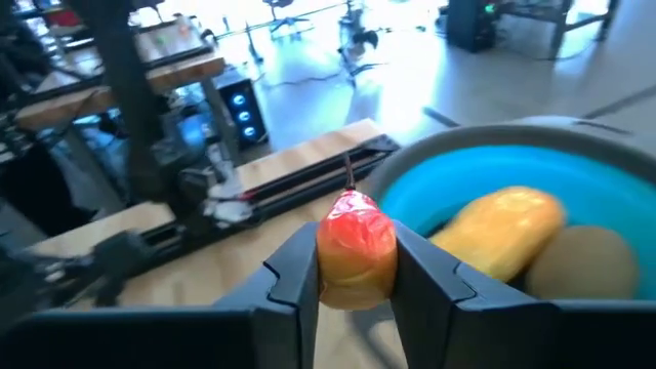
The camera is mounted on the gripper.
Point (174, 237) to point (478, 335), how far (centimetres)? No need to be exact. Just the number. Answer: 55
Taking 2.8 cm as the threshold, is point (478, 335) beyond it from the camera? (yes/no) Answer: Yes.
How much further from the camera does point (88, 151) appear to be than point (174, 237) (centimetres)? No need to be exact. Just the number. Answer: 83
Distance between point (88, 151) and point (141, 283) please
Report lengths in centimetres. No need to be exact. Just the number. Answer: 115
Does point (414, 53) lie beyond 800 cm of the camera? (yes/no) Answer: No.
For this image, determine the depth of point (463, 186). Report lengths in centimetres. No need to be exact. Just the number. Answer: 27
How far into the scene is point (235, 245), counting from the camera (centimetres)? No need to be exact. Just the number. Answer: 53
how far away is point (141, 283) from the camera in this shot
Report lengths in centimetres. No need to be exact. Just the number. Answer: 49
